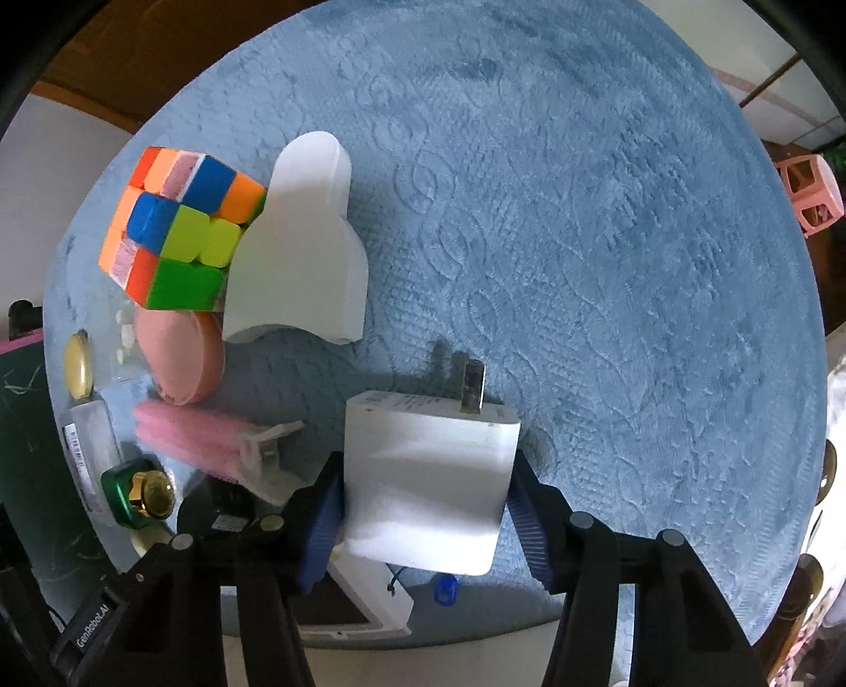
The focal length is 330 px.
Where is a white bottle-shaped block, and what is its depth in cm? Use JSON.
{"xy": [297, 270], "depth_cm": 9.9}
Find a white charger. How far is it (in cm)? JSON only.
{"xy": [427, 466], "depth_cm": 9.2}
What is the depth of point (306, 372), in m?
0.122
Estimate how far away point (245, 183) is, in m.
0.088
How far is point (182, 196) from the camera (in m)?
0.068
